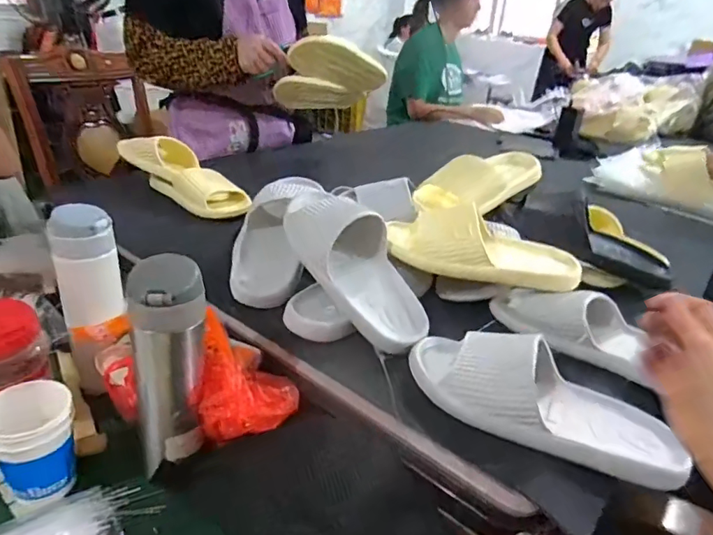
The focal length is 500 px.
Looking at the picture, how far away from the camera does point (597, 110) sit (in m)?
1.743

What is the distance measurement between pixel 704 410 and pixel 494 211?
0.455 meters

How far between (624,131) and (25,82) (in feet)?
6.379

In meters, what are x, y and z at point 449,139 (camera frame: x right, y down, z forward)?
(0.319, -0.440, 1.728)

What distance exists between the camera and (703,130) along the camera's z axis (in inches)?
87.85

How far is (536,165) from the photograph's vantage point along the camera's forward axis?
0.803 m

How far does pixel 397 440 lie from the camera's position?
1.540ft

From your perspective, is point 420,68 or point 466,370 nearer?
point 466,370

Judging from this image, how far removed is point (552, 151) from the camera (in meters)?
1.626

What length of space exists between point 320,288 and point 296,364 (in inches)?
4.01

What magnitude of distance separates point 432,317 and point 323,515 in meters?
0.319

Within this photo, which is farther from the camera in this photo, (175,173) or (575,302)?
(175,173)

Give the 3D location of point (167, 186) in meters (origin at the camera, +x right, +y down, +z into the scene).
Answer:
(-0.363, -0.155, 0.965)

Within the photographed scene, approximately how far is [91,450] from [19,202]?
1042 mm

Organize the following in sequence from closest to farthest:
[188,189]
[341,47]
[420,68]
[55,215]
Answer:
[55,215], [188,189], [341,47], [420,68]

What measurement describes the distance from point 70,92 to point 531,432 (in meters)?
1.738

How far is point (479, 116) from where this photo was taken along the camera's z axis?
191.7 cm

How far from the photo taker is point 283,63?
3.636 ft

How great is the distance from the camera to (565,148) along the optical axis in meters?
1.590

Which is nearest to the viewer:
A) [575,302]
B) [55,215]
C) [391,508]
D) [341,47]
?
[391,508]

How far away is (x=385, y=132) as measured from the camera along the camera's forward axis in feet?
5.851

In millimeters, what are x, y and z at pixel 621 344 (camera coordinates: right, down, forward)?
(306, 89, 582)

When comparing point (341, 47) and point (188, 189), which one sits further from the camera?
point (341, 47)
